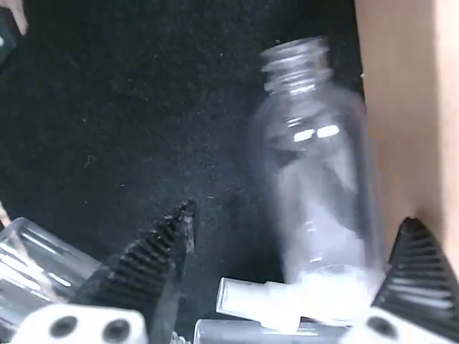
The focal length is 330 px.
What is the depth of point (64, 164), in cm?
14.5
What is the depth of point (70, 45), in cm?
12.4
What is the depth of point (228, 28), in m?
0.123
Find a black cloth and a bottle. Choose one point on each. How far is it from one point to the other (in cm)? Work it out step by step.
Black cloth: at (130, 98), depth ~ 13.3 cm
Bottle: at (285, 132), depth ~ 13.6 cm
Gap across the image ~ 6.5 cm
Depth gap = 13.6 - 13.3 = 0.3 cm
Distance = sqrt(gap across the image**2 + depth gap**2) = sqrt(6.5**2 + 0.3**2) = 6.5 cm
